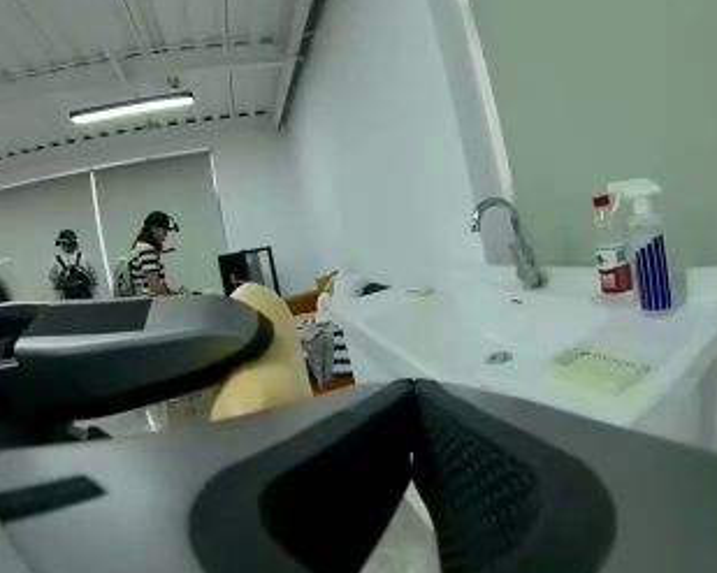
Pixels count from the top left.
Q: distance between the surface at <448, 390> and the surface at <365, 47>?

~6.3 ft

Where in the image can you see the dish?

<599, 370>

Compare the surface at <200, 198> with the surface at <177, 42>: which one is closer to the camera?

the surface at <177, 42>

